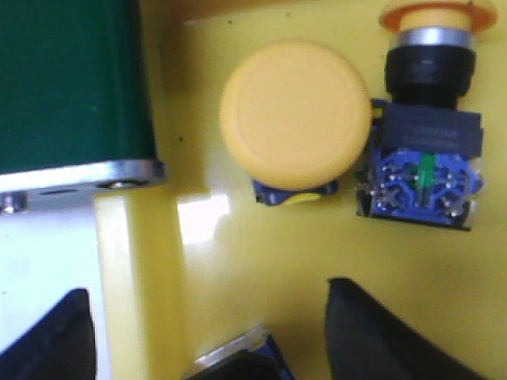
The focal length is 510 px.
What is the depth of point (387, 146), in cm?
17.1
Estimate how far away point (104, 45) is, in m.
0.143
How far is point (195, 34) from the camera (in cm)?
21.0
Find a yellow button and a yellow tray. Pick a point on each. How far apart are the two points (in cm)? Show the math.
Yellow button: at (295, 107), depth ≈ 12.6 cm
Yellow tray: at (202, 263), depth ≈ 20.3 cm
Gap in the image plane ≈ 5.6 cm
Depth gap = 20.3 − 12.6 = 7.7 cm
Straight-line distance = √(gap in the image plane² + depth gap²) = √(5.6² + 7.7²) = 9.5 cm
